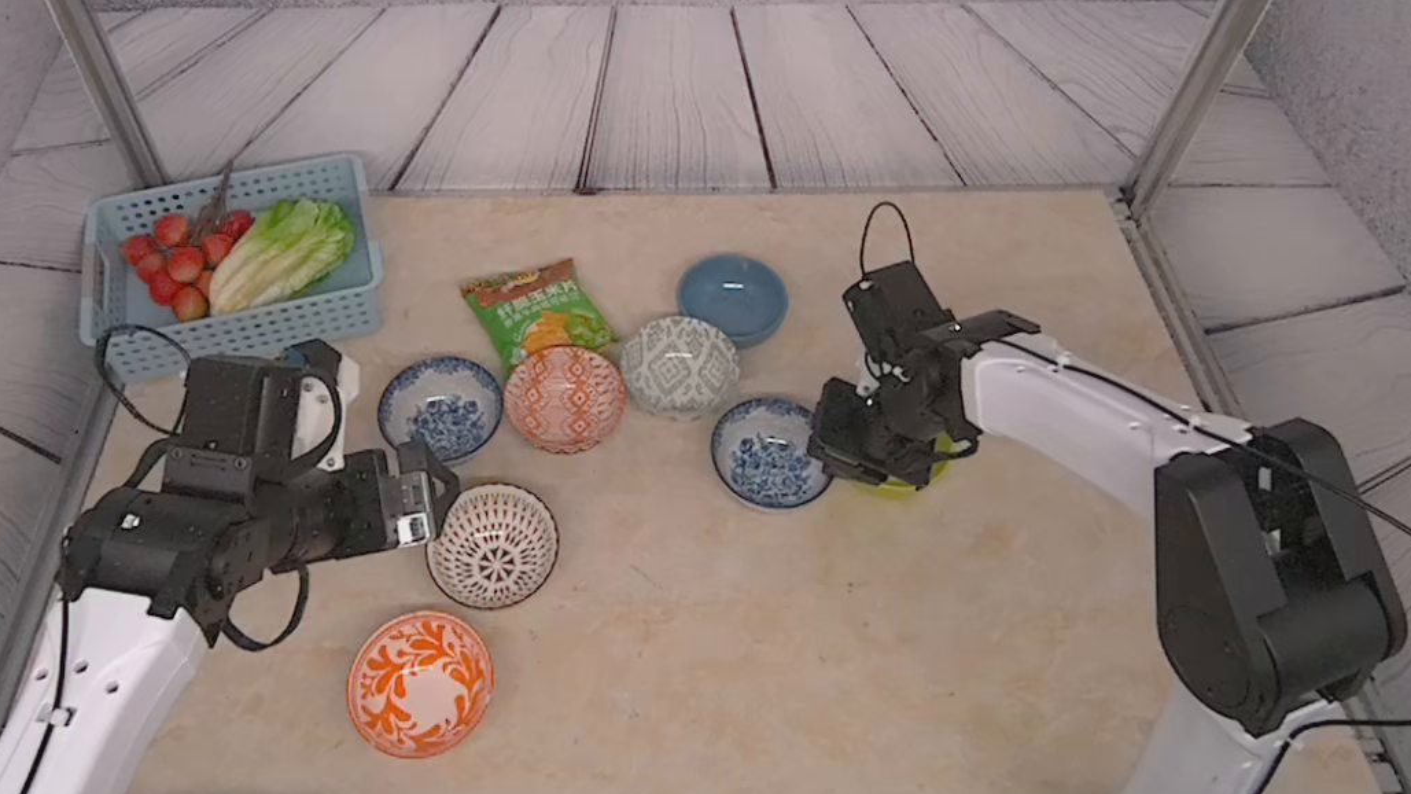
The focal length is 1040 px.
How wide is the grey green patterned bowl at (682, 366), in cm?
12.1
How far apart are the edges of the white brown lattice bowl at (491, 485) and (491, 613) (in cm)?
10.9
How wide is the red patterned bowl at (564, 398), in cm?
11.5
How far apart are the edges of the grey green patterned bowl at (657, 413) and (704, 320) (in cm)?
10.6
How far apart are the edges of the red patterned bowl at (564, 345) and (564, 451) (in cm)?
10.4
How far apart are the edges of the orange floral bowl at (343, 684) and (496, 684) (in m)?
0.121
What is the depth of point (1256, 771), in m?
0.548
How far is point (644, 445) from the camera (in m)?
1.017
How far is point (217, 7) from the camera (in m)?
1.080
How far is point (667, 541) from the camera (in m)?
0.961
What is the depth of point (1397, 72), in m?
0.880
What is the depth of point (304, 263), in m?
1.104
